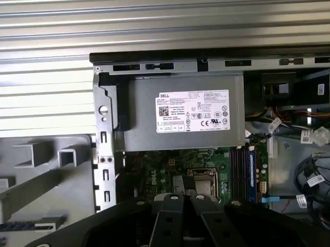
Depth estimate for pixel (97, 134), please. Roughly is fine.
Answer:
8 inches.
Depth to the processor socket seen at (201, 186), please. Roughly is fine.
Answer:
Its depth is about 14 inches.
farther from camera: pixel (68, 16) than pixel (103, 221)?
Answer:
yes
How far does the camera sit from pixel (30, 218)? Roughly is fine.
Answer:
The depth is 15 inches.
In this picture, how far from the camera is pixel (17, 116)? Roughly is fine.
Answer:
Somewhere near 15 inches.
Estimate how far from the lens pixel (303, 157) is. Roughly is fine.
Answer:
About 15 inches from the camera.
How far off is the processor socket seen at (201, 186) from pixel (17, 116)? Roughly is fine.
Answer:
Close to 14 inches.
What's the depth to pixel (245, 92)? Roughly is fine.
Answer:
Its depth is about 15 inches.
